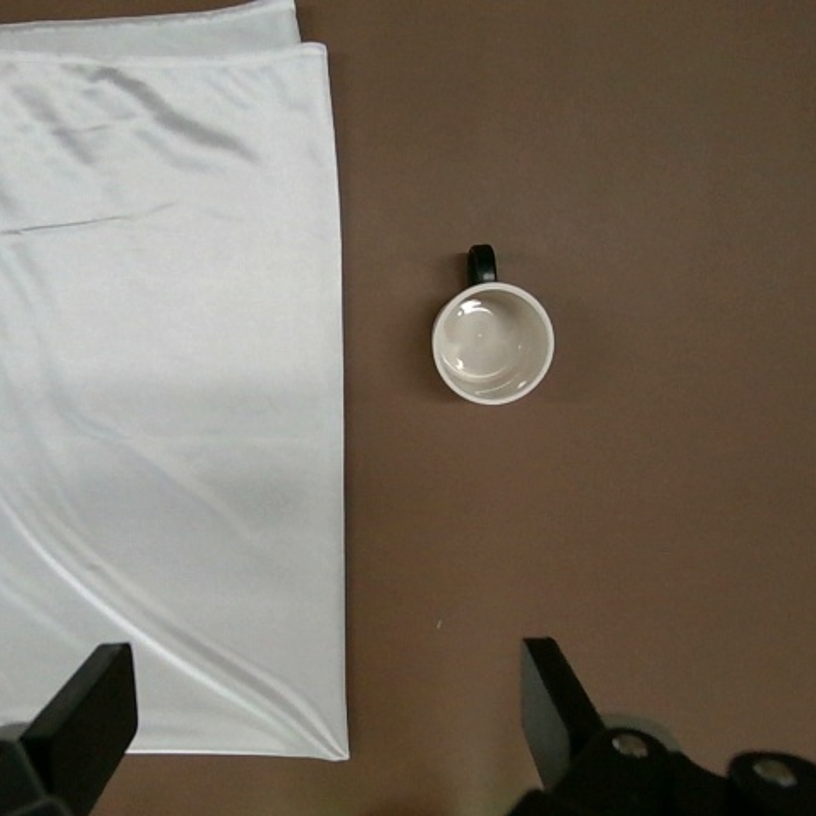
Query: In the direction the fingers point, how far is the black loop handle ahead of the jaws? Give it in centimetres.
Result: 39.2 centimeters
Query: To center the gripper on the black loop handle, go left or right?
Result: right
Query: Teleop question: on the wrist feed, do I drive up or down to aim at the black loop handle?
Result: up
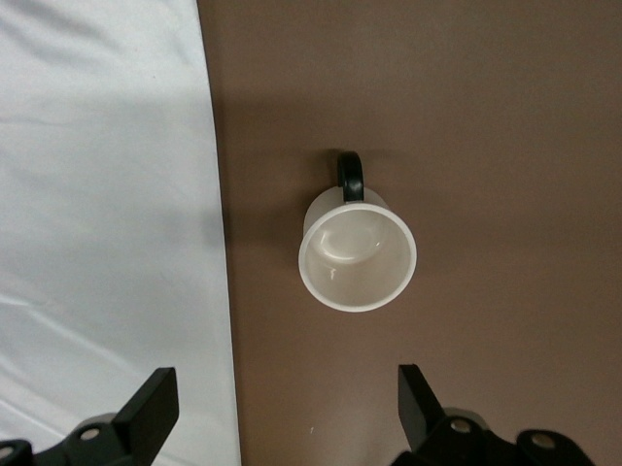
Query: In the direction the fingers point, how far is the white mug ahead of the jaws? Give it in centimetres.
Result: 23.0 centimeters
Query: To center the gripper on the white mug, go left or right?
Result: right
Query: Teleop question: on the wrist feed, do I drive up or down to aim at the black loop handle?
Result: up
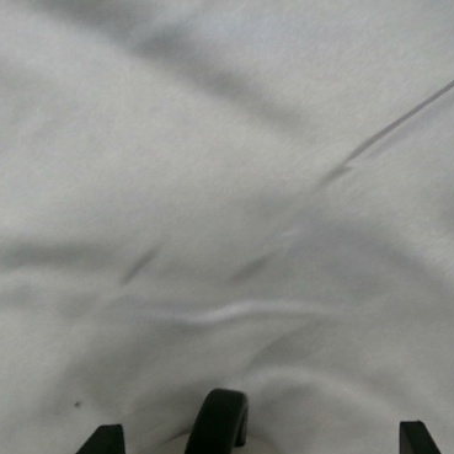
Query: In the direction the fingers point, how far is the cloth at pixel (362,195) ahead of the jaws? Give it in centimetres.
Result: 4.1 centimeters
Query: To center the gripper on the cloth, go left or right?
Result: right
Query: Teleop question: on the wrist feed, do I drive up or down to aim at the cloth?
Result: up
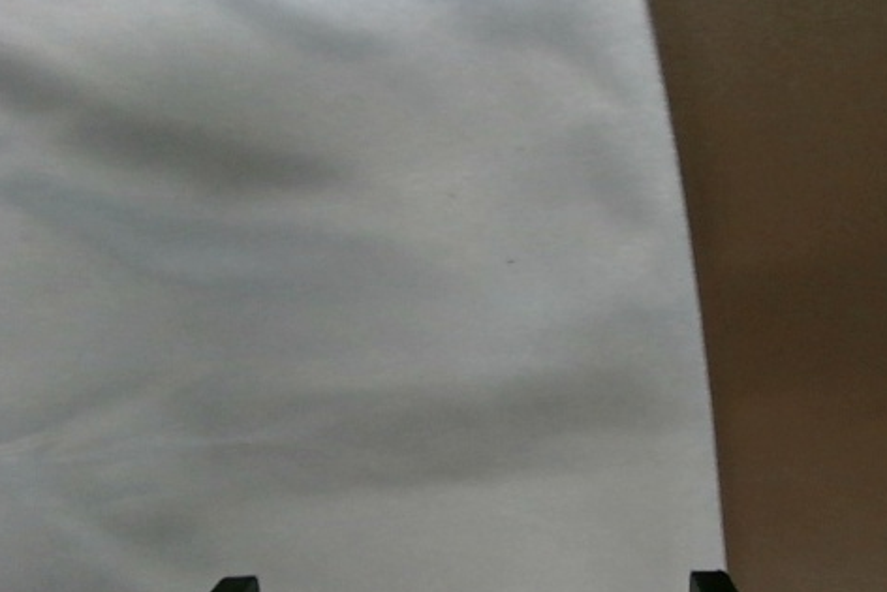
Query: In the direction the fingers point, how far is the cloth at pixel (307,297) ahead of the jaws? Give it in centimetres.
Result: 6.3 centimeters
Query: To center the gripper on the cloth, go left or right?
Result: left
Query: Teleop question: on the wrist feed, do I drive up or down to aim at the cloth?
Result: up
